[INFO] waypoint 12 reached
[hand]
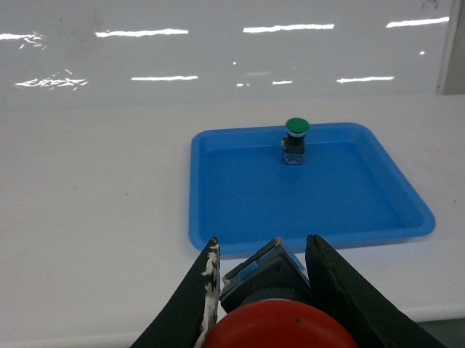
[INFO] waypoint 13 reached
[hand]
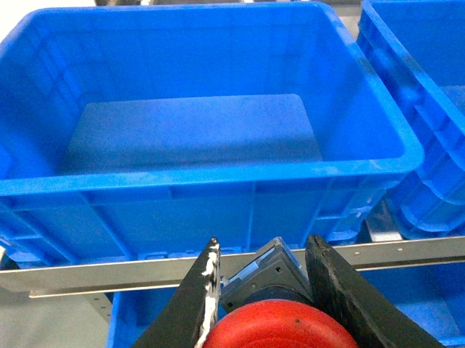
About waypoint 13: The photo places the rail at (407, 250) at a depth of 37cm.
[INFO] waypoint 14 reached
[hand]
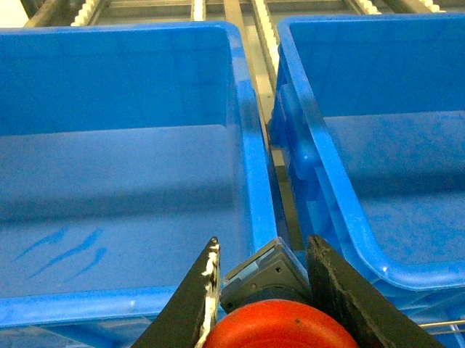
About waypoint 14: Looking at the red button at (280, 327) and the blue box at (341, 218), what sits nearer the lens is the red button.
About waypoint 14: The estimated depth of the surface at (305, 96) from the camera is 26cm.
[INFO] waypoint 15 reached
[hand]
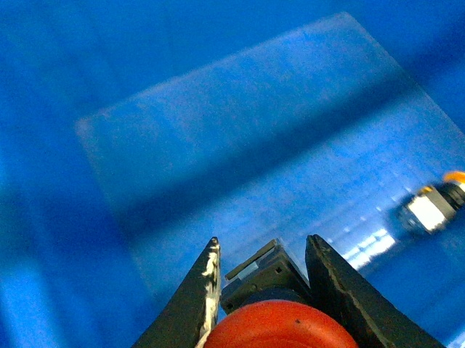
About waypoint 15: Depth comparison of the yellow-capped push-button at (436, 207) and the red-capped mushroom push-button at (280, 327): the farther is the yellow-capped push-button.
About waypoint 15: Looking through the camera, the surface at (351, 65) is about 38cm away.
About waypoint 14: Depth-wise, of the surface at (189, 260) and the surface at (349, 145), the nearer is the surface at (189, 260).
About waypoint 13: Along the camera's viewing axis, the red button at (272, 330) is 7cm out.
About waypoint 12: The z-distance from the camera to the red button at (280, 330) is 6cm.
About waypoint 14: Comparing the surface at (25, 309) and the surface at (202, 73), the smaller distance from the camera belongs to the surface at (25, 309).
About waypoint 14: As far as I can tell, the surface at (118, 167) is 42cm from the camera.
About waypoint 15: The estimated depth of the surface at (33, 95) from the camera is 24cm.
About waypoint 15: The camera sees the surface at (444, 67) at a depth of 34cm.
